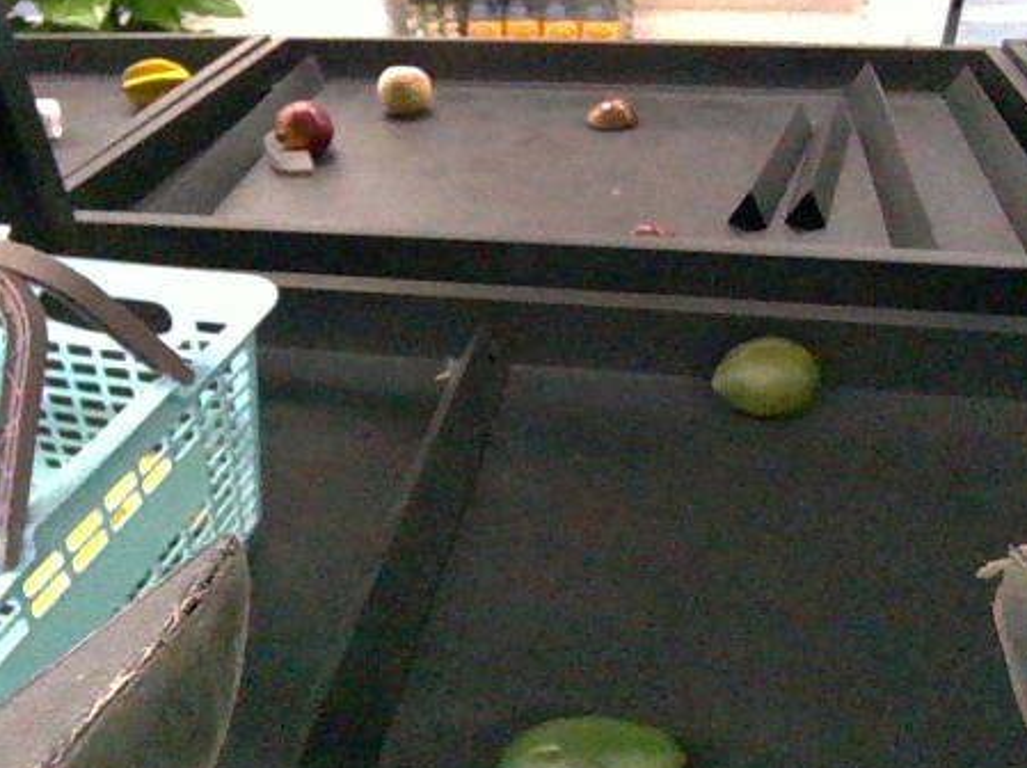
- If the camera turned away from the lemon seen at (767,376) by mistake, from which edge of the view would the lemon leave, right or left?
- right
- Someone sharing the camera's viewpoint is told to glance toward the lemon. With 12 o'clock straight ahead, should they glance nearer 9 o'clock or 3 o'clock?
- 3 o'clock
